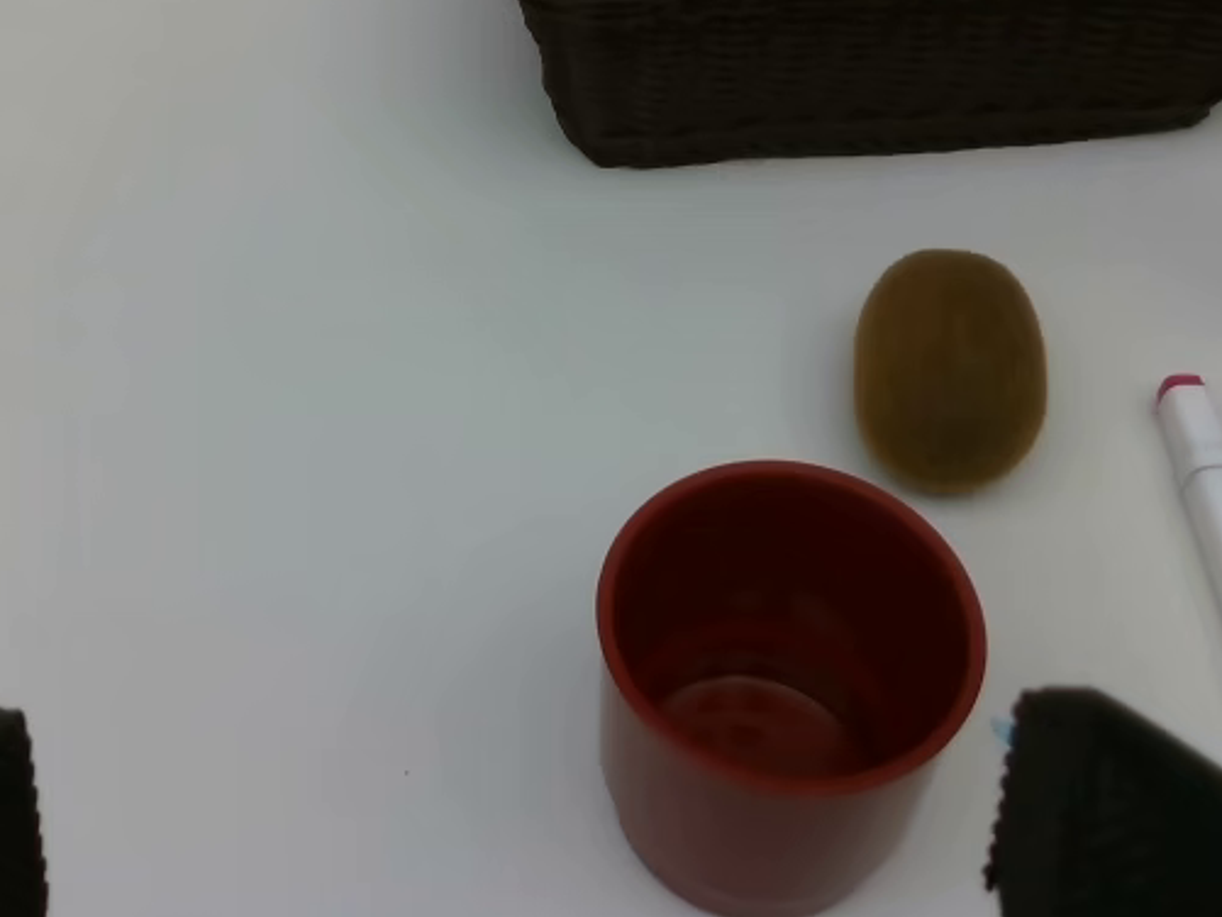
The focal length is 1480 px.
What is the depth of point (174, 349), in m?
0.503
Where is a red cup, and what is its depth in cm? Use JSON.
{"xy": [793, 696], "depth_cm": 39.9}
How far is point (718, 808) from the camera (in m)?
0.321
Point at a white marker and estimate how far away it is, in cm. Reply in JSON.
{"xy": [1208, 498], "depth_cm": 42.8}
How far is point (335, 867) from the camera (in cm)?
38.6
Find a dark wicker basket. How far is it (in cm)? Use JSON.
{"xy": [854, 10], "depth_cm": 47.7}
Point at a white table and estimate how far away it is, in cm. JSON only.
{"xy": [174, 330], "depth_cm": 50.9}
